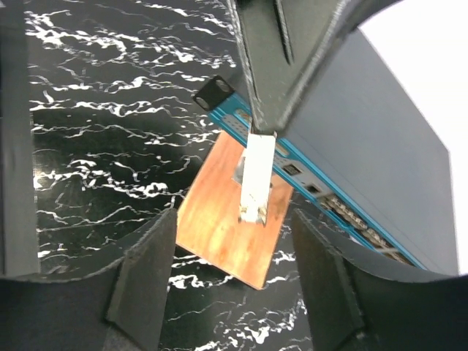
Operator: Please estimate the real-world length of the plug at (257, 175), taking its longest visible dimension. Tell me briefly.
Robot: Looks like 4.4 cm.
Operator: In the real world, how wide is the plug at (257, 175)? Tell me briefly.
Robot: Looks like 1.4 cm.
